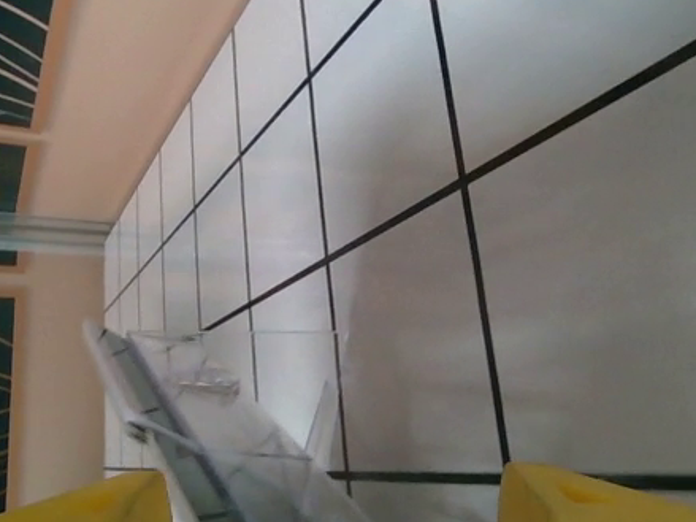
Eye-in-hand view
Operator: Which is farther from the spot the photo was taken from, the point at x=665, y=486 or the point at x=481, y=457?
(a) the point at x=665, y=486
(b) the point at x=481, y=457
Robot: (b) the point at x=481, y=457
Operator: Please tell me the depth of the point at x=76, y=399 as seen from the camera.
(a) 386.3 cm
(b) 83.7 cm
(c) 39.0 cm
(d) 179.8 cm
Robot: (b) 83.7 cm
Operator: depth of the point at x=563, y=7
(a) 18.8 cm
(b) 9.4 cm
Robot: (a) 18.8 cm
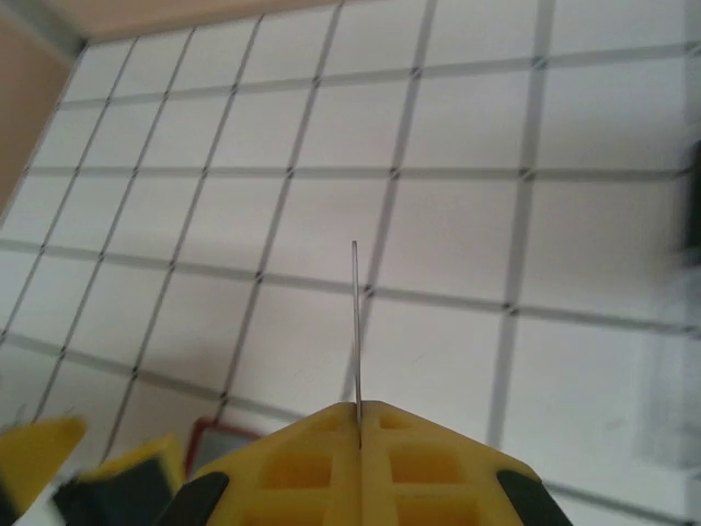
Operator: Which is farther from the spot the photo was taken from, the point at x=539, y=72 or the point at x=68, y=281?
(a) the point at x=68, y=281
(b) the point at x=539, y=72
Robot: (a) the point at x=68, y=281
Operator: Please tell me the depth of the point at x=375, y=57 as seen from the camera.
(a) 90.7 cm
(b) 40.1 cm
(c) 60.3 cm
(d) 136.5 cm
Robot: (b) 40.1 cm
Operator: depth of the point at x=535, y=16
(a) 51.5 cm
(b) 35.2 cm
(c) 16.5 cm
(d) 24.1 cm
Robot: (b) 35.2 cm
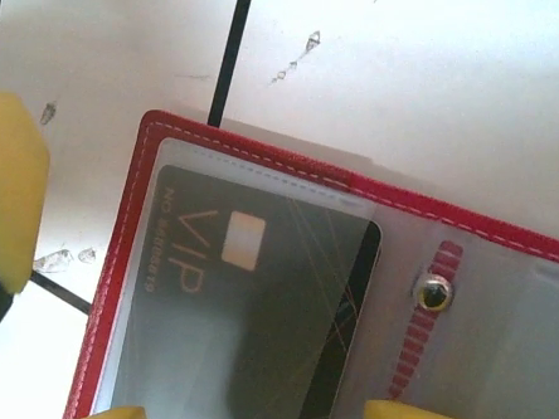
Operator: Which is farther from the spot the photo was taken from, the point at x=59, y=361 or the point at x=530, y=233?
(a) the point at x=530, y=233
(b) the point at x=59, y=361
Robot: (b) the point at x=59, y=361
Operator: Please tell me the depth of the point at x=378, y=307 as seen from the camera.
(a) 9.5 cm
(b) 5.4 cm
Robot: (a) 9.5 cm
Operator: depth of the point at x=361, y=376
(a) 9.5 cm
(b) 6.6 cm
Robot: (a) 9.5 cm
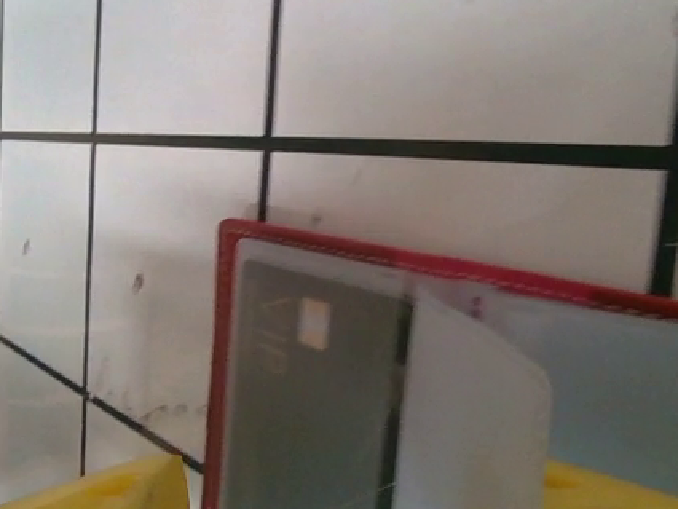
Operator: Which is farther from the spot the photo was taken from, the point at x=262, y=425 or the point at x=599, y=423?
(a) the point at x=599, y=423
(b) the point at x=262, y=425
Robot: (b) the point at x=262, y=425
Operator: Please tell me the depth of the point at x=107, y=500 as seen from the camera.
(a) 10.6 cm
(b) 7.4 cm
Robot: (b) 7.4 cm
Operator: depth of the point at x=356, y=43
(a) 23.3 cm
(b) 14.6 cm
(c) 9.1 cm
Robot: (b) 14.6 cm
